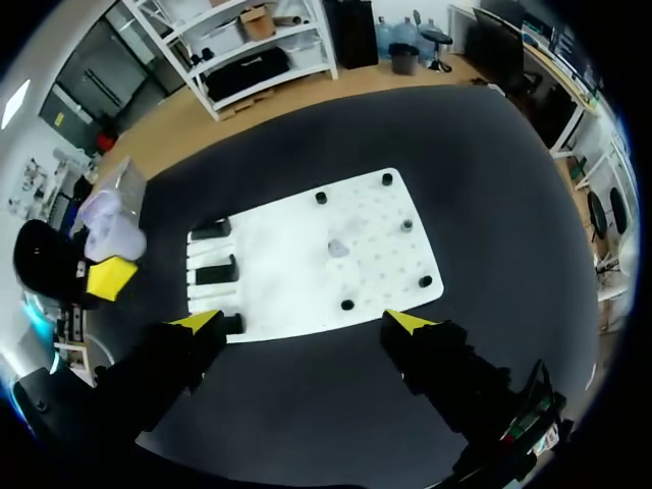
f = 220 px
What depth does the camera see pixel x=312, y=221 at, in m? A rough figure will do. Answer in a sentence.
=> From where the picture was taken, pixel x=312, y=221 is about 0.24 meters away.
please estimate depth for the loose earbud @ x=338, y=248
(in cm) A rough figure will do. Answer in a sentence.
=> The estimated depth of the loose earbud @ x=338, y=248 from the camera is 22 centimeters.
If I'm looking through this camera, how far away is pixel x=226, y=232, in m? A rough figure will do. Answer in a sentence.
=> The depth of pixel x=226, y=232 is 0.25 meters.
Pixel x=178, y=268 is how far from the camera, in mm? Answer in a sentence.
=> Pixel x=178, y=268 sits 275 millimeters from the camera.
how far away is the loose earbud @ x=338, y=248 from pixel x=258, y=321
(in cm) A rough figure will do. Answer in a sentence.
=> Taking depth into account, pixel x=258, y=321 and the loose earbud @ x=338, y=248 are 12 centimeters apart.
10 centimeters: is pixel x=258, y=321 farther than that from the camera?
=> yes
